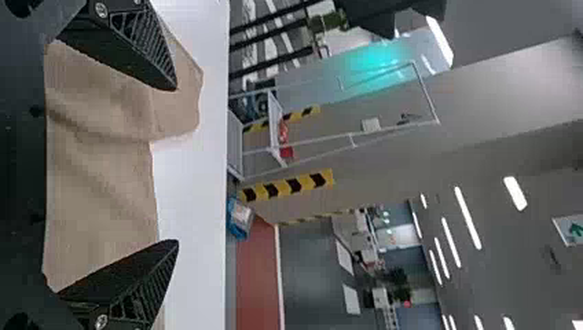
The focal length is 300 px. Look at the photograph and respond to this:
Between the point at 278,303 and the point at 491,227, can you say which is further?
the point at 491,227

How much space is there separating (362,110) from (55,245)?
2.31 metres

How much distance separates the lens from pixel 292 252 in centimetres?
355.4

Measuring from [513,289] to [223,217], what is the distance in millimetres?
5382

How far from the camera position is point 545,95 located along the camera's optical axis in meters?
1.96

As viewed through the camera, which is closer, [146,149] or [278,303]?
[146,149]

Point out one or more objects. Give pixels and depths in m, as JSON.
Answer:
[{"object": "towel", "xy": [103, 186], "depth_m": 0.319}]

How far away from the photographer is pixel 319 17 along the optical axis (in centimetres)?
1014.0

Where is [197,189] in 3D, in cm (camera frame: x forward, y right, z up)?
(49.6, -16.4, -4.2)

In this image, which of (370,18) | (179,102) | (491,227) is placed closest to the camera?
(179,102)

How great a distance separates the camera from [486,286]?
5.74 m

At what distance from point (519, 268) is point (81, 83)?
5179 mm

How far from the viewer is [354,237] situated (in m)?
8.30

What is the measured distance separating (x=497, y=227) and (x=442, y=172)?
3.00 m

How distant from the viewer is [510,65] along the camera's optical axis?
213.1 centimetres

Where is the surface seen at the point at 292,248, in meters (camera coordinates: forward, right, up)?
(3.591, -0.045, -1.016)

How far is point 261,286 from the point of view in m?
2.54

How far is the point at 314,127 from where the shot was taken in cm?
247.3
